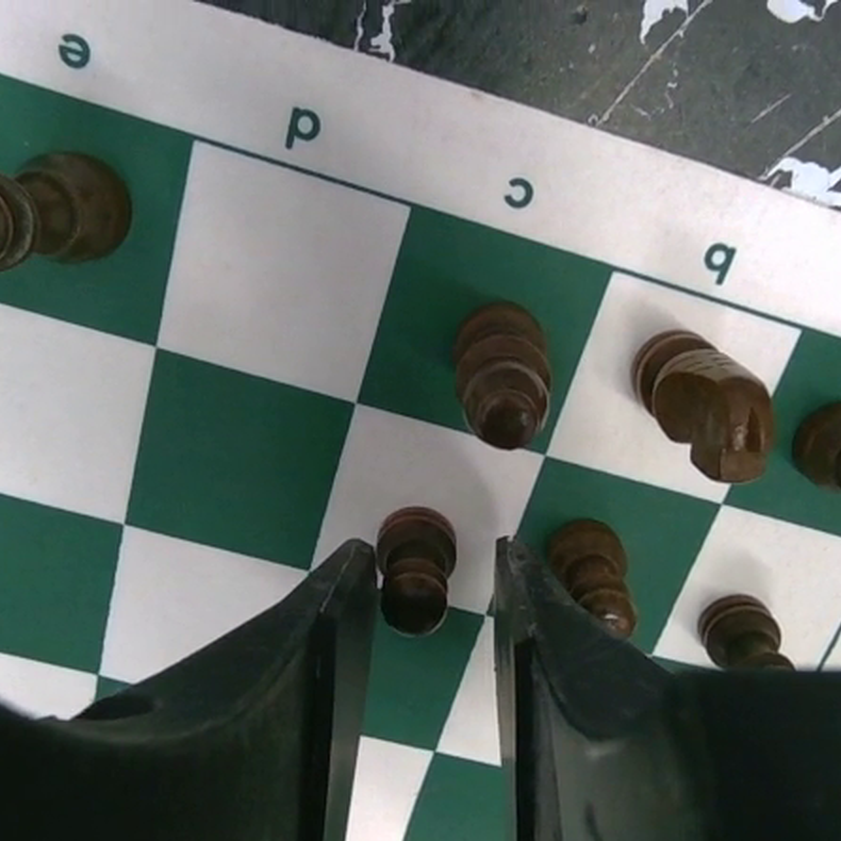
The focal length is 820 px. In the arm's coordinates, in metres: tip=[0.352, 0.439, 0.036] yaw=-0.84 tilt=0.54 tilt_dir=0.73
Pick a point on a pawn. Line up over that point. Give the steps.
Pawn: at (415, 557)
Where the gripper would land: (429, 557)
Gap right in the image ≈ -0.003 m
Gap up in the image ≈ 0.000 m
Image right, in the arm's axes = (cos(yaw), sin(yaw)) = (cos(-0.84), sin(-0.84)) = (0.667, -0.745)
Image up, in the arm's axes = (-sin(yaw), cos(yaw)) = (0.745, 0.667)
Move = gap right · image right + gap up · image up = -0.003 · (0.667, -0.745) + 0.000 · (0.745, 0.667) = (-0.002, 0.002) m
Target = tip + move = (0.352, 0.439) + (-0.002, 0.002) = (0.350, 0.441) m
Distance to move = √((-0.002)² + 0.002²) = 0.003 m
Lined up before moving (within 0.02 m)? 0.003 < 0.02, so yes
